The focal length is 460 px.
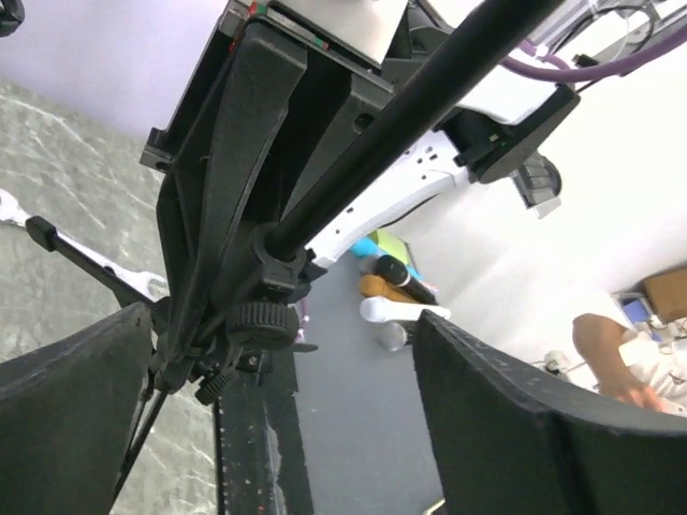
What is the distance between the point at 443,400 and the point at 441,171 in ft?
1.331

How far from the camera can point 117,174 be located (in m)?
0.598

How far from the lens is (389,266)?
846 millimetres

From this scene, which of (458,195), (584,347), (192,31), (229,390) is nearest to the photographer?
(229,390)

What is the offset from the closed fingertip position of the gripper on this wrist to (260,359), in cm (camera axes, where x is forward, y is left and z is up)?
(43.4, 8.6, -11.2)

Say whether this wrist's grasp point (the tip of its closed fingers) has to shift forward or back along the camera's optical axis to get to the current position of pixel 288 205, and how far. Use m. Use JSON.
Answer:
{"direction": "forward", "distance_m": 0.028}

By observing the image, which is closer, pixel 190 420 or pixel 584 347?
pixel 190 420

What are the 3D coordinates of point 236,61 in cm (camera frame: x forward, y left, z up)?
(14.6, 3.4, 6.3)

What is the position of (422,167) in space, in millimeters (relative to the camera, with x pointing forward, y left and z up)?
(503, -82, 95)

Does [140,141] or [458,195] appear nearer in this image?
[140,141]

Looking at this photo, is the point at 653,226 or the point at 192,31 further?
the point at 653,226

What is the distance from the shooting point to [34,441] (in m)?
0.079

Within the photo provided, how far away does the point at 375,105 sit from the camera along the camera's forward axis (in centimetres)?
16.5

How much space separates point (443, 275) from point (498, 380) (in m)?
1.488

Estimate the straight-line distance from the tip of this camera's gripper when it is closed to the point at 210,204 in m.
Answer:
0.049

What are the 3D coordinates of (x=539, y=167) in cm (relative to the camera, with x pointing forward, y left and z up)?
(83.1, -33.5, 15.4)

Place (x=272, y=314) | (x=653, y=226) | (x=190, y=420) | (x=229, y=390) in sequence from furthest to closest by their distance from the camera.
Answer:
1. (x=653, y=226)
2. (x=229, y=390)
3. (x=190, y=420)
4. (x=272, y=314)

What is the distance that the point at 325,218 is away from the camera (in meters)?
0.125

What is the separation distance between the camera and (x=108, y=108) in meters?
0.652

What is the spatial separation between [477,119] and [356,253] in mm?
460

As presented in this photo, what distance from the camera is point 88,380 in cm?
10.0

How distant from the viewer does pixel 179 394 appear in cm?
48.2

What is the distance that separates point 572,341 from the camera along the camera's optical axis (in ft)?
3.683

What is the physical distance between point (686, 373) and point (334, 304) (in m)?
0.632

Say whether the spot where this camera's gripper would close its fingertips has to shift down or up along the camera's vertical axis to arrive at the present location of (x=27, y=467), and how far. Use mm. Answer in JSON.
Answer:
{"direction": "down", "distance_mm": 19}

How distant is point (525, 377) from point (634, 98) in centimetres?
125.0

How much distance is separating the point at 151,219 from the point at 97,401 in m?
0.537
